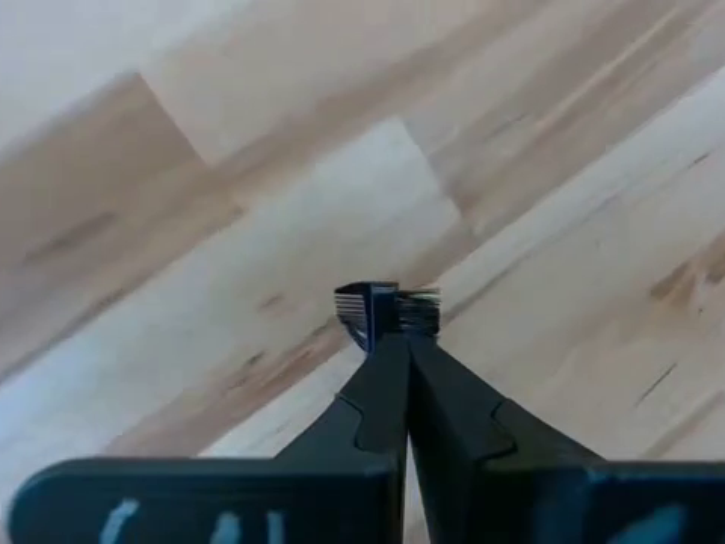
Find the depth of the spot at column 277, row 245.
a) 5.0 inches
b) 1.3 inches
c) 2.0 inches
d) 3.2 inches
a
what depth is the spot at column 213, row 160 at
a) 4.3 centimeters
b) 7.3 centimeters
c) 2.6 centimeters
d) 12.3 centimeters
d
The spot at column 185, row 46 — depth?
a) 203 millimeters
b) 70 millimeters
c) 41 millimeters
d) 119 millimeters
d
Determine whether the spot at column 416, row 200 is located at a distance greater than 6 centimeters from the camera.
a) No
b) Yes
b
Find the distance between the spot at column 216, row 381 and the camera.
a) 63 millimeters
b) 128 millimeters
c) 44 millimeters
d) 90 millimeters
b
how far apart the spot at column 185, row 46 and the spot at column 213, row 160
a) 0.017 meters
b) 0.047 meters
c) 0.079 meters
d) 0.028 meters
d
